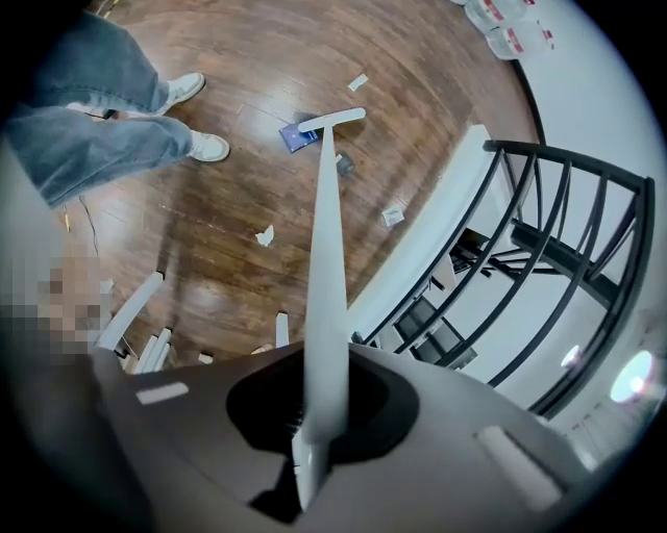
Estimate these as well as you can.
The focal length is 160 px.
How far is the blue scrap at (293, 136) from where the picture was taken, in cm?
48.8 cm
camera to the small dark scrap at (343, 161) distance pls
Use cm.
57.9 cm
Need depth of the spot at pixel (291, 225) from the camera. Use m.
0.664 m
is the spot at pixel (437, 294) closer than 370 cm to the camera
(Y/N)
N
